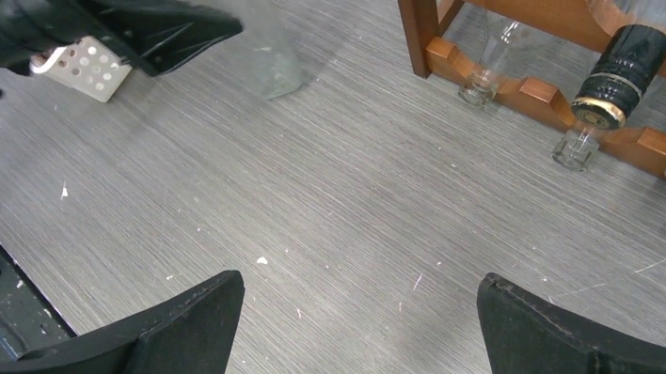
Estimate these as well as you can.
Operator: If only the gripper can be moved, which way, right or left, should it go in the camera image to line up with the bottle near <515, 39>?
Robot: right
Operator: Would the horizontal pixel coordinate of the centre be larger than that of the bottle near <515, 39>?
Robot: no
